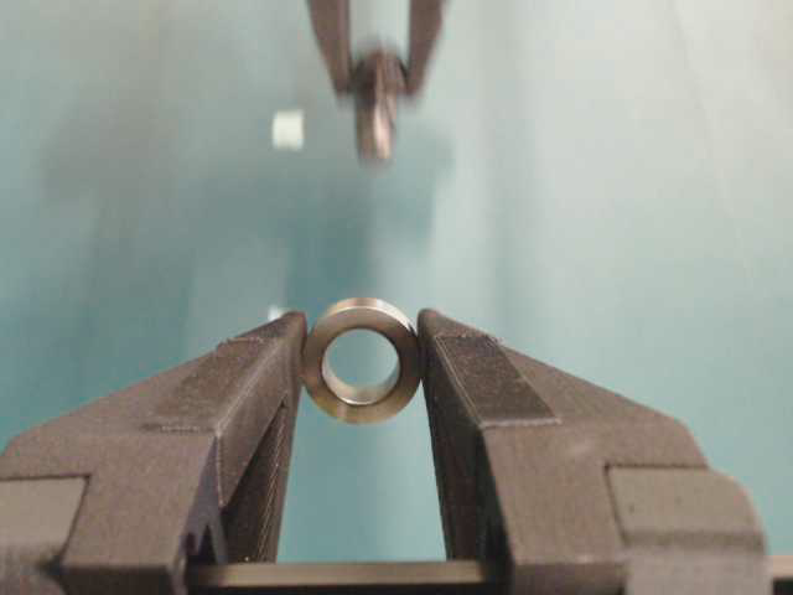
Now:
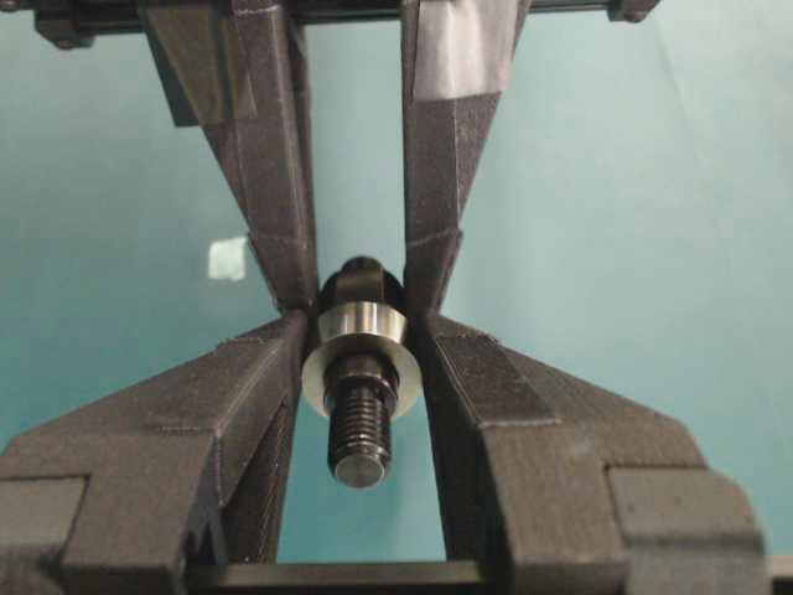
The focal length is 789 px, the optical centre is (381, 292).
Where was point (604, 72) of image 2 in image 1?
out of view
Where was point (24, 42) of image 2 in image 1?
out of view
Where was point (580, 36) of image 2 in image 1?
out of view
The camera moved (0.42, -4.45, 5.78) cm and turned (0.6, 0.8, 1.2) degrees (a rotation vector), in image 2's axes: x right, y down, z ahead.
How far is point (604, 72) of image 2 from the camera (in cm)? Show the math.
Same point in image 1: out of view, so can't triangulate
Depth ≈ 26.6 cm
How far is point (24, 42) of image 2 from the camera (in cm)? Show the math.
Same point in image 1: out of view, so can't triangulate
Depth ≈ 24.4 cm
